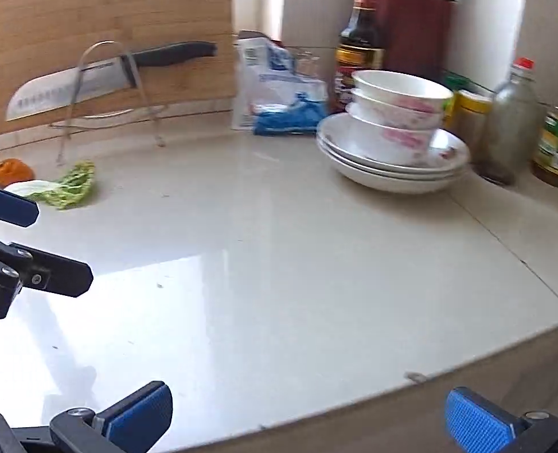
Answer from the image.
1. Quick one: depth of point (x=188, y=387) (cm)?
24.8cm.
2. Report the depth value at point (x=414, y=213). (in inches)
17.2in from the camera.
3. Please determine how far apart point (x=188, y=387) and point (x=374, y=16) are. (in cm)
I get 55.9cm.
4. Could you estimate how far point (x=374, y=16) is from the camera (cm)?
57.2cm.
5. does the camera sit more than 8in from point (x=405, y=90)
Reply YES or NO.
YES
